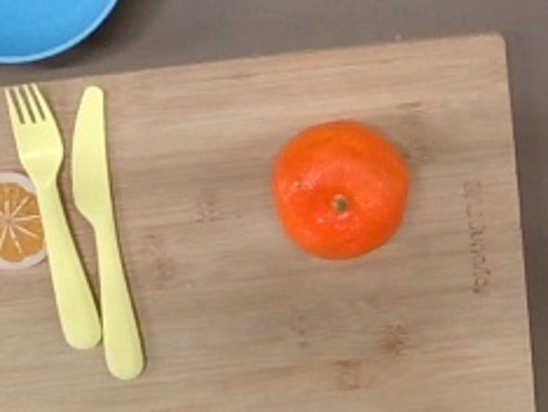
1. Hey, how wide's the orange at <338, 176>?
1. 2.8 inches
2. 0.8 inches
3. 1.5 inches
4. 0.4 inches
1.
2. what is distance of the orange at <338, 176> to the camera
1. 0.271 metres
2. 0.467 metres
2.
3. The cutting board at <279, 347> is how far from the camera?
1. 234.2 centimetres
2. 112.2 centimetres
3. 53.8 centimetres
3.
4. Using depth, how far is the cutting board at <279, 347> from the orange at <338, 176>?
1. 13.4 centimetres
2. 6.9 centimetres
1.
